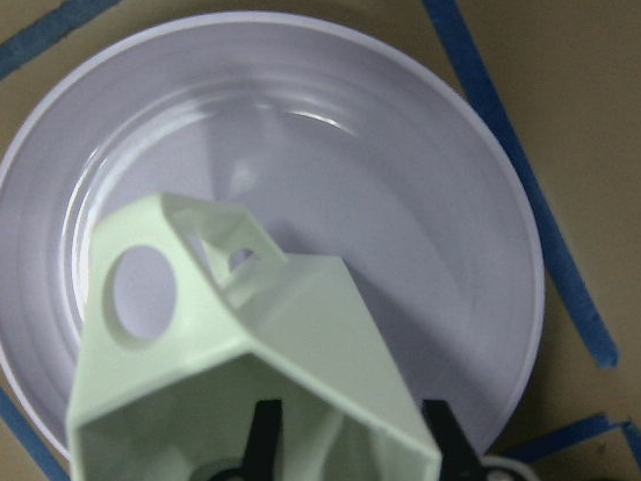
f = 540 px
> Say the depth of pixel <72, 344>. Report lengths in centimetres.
Approximately 21.7 centimetres.
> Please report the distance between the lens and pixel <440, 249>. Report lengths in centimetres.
Approximately 20.1 centimetres.
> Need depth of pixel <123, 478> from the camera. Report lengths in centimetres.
Approximately 13.6 centimetres.
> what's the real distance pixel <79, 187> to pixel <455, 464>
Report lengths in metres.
Approximately 0.160 metres.
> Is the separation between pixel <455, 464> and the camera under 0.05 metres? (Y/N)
N.
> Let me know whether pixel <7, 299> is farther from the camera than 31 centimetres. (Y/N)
N.
